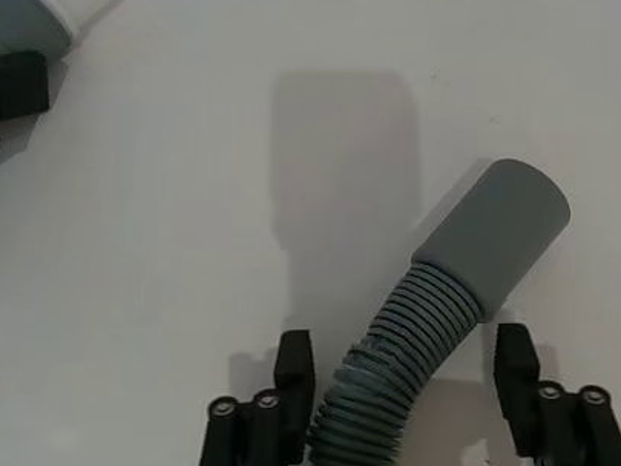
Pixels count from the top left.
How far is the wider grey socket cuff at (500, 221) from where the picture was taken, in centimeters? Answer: 15.8 centimeters
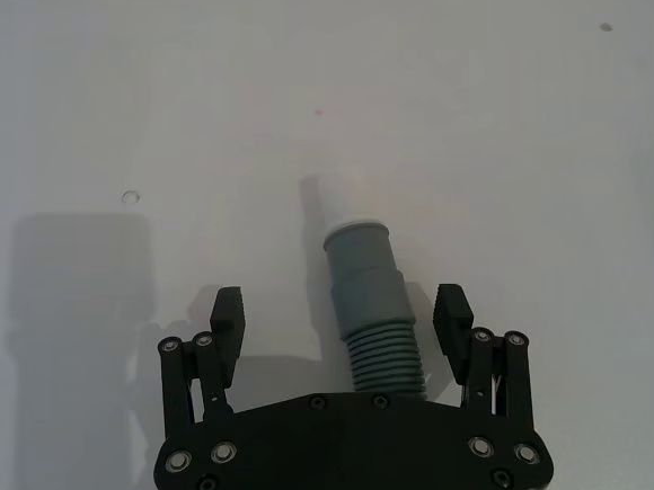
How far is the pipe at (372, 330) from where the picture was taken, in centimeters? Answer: 14.5 centimeters
